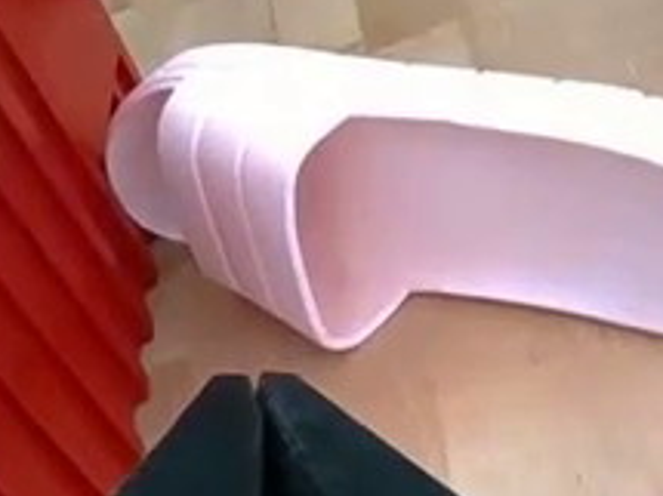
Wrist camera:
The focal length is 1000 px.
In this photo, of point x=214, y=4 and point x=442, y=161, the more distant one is point x=214, y=4.
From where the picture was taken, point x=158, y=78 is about 38 cm away.
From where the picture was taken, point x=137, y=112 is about 39 cm away.
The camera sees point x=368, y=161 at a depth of 34 cm.
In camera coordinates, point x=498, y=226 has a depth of 34 cm.
